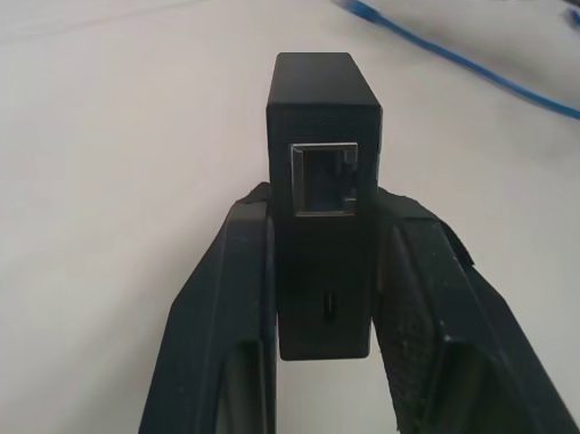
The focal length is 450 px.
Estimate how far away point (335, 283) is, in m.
0.085
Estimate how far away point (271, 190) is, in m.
0.081
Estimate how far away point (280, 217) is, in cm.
8.3
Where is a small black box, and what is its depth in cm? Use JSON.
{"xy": [323, 111], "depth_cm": 7.7}
